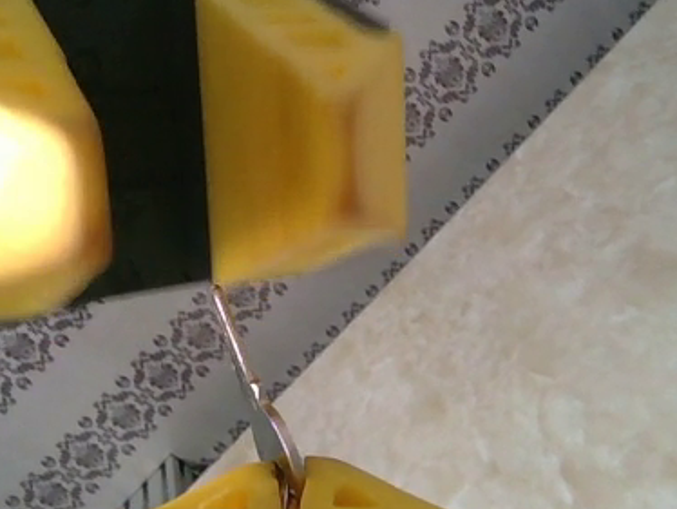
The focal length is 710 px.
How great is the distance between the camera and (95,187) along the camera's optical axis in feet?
0.23

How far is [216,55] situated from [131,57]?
0.03 m

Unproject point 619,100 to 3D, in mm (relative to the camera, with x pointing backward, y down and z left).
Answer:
(-596, -126, -229)

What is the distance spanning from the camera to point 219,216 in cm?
14.4

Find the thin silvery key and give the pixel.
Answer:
[250,374]

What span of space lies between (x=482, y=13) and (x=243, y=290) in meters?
0.35

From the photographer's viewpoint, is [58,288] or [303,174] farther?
[303,174]

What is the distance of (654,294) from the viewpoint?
0.45 m

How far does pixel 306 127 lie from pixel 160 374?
66.9 centimetres

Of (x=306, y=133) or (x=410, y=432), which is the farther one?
(x=410, y=432)

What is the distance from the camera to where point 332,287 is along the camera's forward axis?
2.422 ft

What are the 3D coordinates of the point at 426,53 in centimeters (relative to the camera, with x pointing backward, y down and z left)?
(-68.1, -19.1, -8.3)

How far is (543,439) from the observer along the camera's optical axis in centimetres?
44.2

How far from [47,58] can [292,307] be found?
656 millimetres

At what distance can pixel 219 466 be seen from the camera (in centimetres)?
67.3

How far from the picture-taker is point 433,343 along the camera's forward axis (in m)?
0.57

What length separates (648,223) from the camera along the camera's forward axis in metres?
0.49
